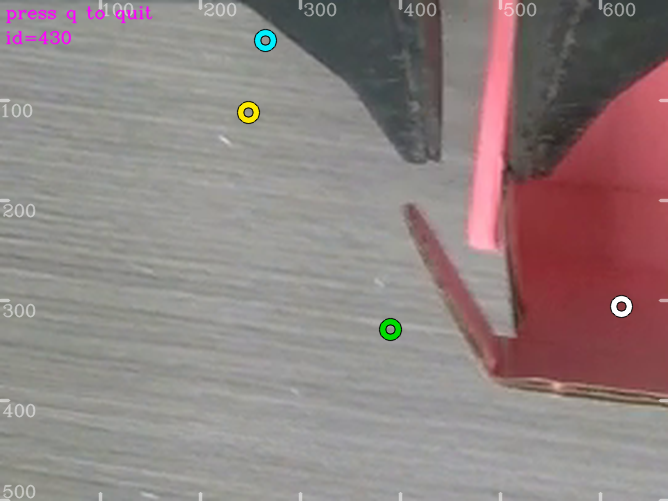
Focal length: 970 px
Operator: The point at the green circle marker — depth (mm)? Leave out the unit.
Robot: 261
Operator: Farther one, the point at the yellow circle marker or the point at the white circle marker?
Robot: point at the yellow circle marker
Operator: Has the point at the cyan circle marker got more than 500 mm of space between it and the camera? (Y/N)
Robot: N
